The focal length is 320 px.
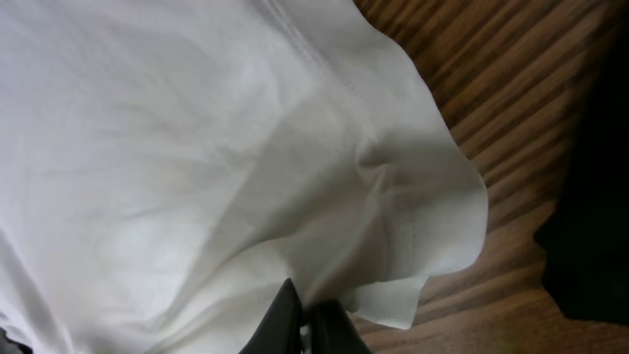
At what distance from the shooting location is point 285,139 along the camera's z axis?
14.4 centimetres

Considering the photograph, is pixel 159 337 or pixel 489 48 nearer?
pixel 489 48

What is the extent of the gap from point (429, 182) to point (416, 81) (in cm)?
4.2

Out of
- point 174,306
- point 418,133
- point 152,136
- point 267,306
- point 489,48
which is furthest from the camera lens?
point 174,306

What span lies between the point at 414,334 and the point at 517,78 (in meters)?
0.147

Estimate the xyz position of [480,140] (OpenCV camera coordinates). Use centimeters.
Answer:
(6.2, -1.3, 11.6)

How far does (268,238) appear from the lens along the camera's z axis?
18.0cm

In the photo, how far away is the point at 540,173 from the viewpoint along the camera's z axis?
11.5cm

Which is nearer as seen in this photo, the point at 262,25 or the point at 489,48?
the point at 489,48

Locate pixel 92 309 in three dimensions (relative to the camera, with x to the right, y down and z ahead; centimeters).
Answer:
(-22.6, 13.8, 32.6)

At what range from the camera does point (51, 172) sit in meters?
0.225

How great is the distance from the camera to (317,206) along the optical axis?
15.7cm

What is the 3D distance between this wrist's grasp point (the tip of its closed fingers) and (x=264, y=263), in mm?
96

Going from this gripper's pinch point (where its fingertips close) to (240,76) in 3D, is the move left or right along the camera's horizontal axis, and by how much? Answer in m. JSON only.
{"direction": "left", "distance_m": 0.030}

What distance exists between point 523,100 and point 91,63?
19.5 cm

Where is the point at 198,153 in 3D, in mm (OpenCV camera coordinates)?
(-60, -12, 168)

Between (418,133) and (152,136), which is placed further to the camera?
(152,136)

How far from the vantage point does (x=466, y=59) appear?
10.5cm

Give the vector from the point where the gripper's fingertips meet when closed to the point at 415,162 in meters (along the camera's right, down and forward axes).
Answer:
(0.042, -0.040, 0.034)

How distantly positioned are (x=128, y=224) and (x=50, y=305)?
25.3 centimetres

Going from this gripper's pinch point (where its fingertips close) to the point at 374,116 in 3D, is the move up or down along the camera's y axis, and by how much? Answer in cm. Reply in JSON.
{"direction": "up", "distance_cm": 5.8}

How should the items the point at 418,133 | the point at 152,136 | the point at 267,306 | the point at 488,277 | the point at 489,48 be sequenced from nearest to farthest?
the point at 489,48 → the point at 418,133 → the point at 488,277 → the point at 152,136 → the point at 267,306

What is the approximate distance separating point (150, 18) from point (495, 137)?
0.149 meters

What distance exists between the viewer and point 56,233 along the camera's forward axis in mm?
270

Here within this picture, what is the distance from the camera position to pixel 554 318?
0.474ft

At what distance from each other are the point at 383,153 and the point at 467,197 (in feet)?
0.122

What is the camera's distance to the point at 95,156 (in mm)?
200
